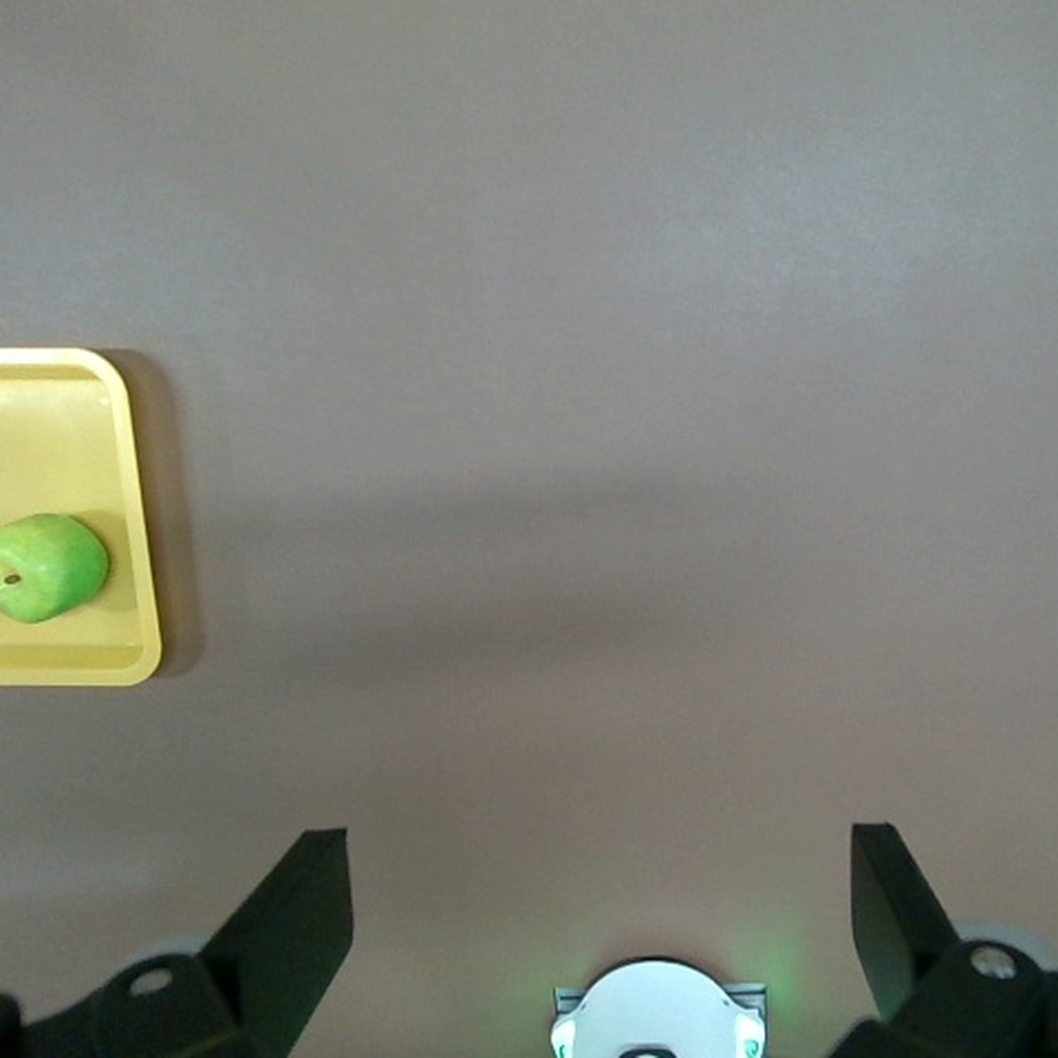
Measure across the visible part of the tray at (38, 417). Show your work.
True span ~ 26.9 cm
Opposite edges: (54, 349), (54, 684)
Span in pixels = 684 - 349 = 335 px
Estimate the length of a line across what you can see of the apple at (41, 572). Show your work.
True span ~ 7.3 cm
Opposite edges: (16, 520), (61, 611)
Span in pixels = sqrt((61 - 16)**2 + (611 - 520)**2) = 102 px
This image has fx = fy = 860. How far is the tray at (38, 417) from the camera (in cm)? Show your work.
Depth = focal length * true span / span in pixels = 860 * 26.9 / 335 = 69.1 cm
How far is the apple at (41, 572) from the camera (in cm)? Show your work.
Depth = focal length * true span / span in pixels = 860 * 7.3 / 102 = 61.5 cm
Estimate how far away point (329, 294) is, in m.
0.628
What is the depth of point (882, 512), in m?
0.651
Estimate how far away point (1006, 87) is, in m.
0.578
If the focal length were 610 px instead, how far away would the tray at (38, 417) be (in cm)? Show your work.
Depth = focal length * true span / span in pixels = 610 * 26.9 / 335 = 49.0 cm
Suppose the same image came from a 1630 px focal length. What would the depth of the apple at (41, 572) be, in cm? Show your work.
Depth = focal length * true span / span in pixels = 1630 * 7.3 / 102 = 116.7 cm
